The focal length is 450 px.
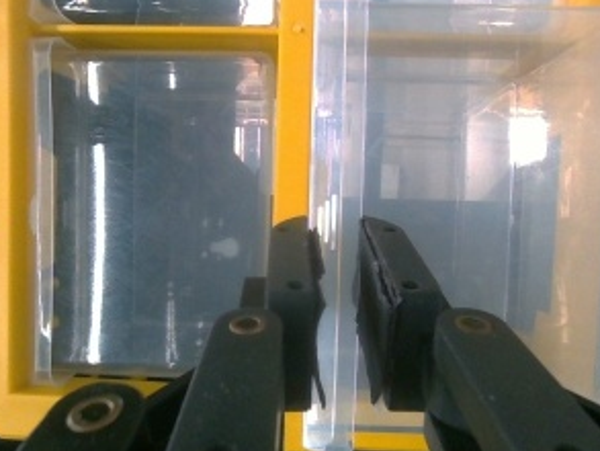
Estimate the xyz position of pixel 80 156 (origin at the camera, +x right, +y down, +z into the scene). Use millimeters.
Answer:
(-76, -24, 151)

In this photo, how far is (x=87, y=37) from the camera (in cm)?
14.4

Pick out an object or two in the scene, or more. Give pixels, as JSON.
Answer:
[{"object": "clear drawer", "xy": [490, 175]}]

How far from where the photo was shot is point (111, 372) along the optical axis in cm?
15.3

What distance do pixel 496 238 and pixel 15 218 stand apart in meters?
0.16

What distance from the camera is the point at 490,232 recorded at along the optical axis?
0.16 m

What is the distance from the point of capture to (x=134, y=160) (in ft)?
0.50

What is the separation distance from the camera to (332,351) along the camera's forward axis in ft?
0.31

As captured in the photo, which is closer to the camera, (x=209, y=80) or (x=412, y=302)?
(x=412, y=302)

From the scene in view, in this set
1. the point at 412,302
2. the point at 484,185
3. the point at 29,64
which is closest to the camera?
the point at 412,302

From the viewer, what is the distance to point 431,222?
15.7cm

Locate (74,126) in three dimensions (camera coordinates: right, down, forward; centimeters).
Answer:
(-7.7, -3.4, 15.0)

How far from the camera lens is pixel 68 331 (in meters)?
0.15

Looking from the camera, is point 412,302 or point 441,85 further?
point 441,85

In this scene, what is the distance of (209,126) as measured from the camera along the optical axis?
0.15m

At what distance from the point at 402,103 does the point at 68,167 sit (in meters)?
0.12

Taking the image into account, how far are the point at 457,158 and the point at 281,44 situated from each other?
0.236 ft

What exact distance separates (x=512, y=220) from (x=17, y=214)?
166 mm
